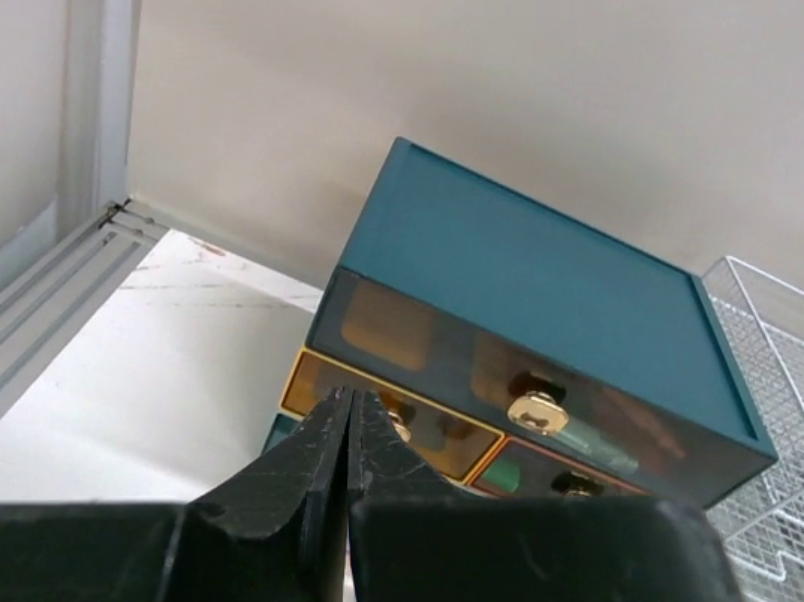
**Which side of the brass knob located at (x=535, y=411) would you tap to send it toward the middle of the picture, right or left?**
right

**Is it a mistake to try to cover the teal box located at (x=472, y=297) with a cloth cut exactly to the outline of the brass knob?**
yes

**If one were laid flat on top of the other, which could end up completely hidden from above, the teal box located at (x=472, y=297) or the brass knob?**
the brass knob

